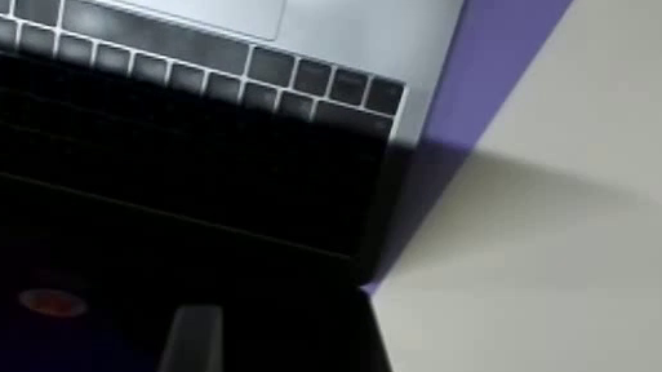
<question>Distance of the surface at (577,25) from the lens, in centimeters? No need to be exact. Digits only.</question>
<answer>49</answer>
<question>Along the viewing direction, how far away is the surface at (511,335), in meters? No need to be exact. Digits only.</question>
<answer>0.56</answer>
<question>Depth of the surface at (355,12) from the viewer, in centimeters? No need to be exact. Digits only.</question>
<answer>47</answer>
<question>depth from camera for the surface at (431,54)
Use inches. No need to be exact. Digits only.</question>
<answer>19</answer>
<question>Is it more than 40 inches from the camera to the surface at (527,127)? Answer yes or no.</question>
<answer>no</answer>
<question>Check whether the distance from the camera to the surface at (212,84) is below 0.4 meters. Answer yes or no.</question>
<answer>no</answer>
